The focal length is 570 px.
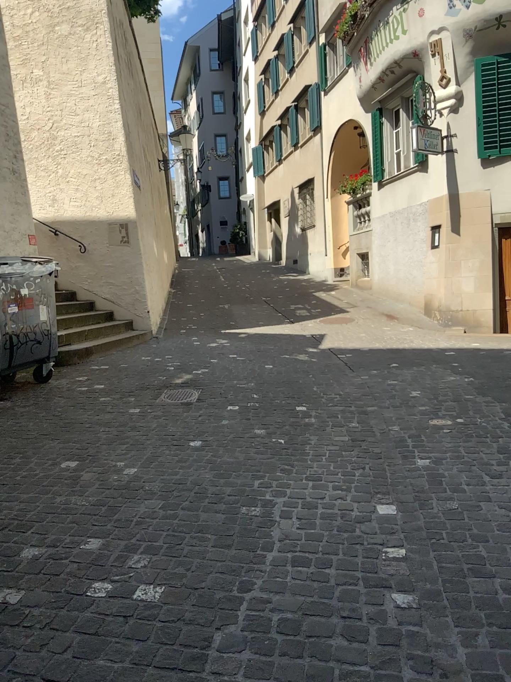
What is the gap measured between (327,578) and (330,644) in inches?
15.2

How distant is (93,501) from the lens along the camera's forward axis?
3.05 m

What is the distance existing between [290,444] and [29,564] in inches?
75.7

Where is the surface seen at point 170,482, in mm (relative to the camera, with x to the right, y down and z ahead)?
(-497, 825, 3279)

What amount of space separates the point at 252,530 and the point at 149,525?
51 centimetres

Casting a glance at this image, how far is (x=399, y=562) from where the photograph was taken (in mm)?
2383

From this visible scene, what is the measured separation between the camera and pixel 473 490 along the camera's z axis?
3.01 m

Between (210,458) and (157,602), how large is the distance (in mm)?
1530

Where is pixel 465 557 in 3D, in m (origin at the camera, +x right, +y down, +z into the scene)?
(0.88, 0.92, 2.40)

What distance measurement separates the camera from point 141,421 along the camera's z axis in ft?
14.9

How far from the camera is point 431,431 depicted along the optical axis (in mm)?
4062

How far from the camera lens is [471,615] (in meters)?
2.03

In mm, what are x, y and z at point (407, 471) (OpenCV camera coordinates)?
(887, 779, 3346)

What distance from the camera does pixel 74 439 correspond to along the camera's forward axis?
4098mm

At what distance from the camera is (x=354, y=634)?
1956 millimetres

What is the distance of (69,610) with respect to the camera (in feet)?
6.98

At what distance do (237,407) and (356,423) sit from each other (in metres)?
1.10
